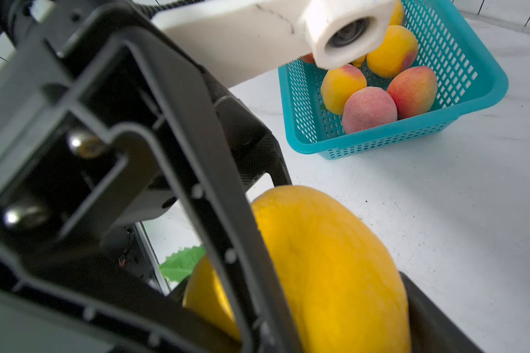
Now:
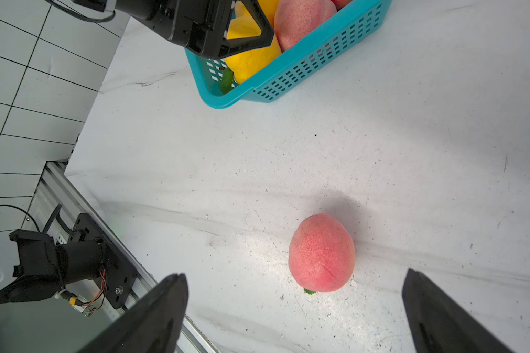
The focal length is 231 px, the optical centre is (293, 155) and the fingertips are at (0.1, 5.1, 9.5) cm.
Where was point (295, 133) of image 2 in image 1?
[347, 194]
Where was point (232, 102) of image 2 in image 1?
[315, 152]
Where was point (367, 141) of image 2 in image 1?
[414, 222]
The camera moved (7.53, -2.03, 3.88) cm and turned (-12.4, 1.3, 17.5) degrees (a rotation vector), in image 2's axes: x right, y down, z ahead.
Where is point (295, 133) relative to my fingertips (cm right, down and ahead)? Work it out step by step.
In image 1: (347, 194)
Lens distortion: small
With the camera's turn undone = (347, 194) rotated by (12.4, -1.3, -17.5) degrees = (343, 127)
Parallax in x = 343 - 295 = 48 px
Pixels from centre = 343 - 293 = 50 px
Depth = (focal length * move right - pixels from centre * move ahead) / parallax = (231 * 7.53 - 50 * 3.88) / 48 = (1739.43 - 194) / 48 = 1545.43 / 48 = 32.2 cm
Right of the camera: about 0.4 cm
Down from the camera: about -2.8 cm
From the fingertips = (right, down, depth) - fingertips = (0.4, -2.8, 32.2) - (0.1, 5.1, 9.5) = (0.3, -7.9, 22.7) cm
Would closing now pinch that exact spot? no
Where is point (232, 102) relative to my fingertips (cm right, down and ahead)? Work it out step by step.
In image 1: (315, 152)
Lens distortion: small
With the camera's turn undone = (315, 152) rotated by (12.4, -1.3, -17.5) degrees = (301, 96)
Parallax in x = 301 - 232 = 69 px
Pixels from centre = 301 - 293 = 8 px
Depth = (focal length * move right - pixels from centre * move ahead) / parallax = (231 * 7.53 - 8 * 3.88) / 69 = (1739.43 - 31.04) / 69 = 1708.39 / 69 = 24.8 cm
Right of the camera: about -6.5 cm
Down from the camera: about -5.3 cm
From the fingertips = (right, down, depth) - fingertips = (-6.5, -5.3, 24.8) - (0.1, 5.1, 9.5) = (-6.6, -10.4, 15.3) cm
Would closing now pinch that exact spot? no
